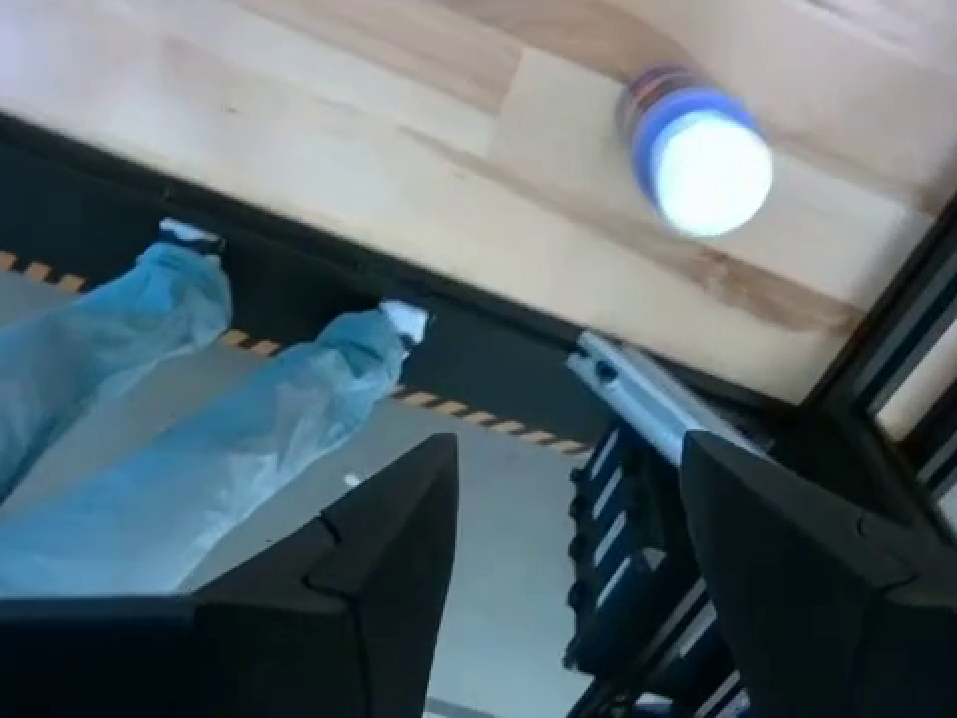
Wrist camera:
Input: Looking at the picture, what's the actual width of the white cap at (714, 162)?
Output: Somewhere near 2.6 centimeters.
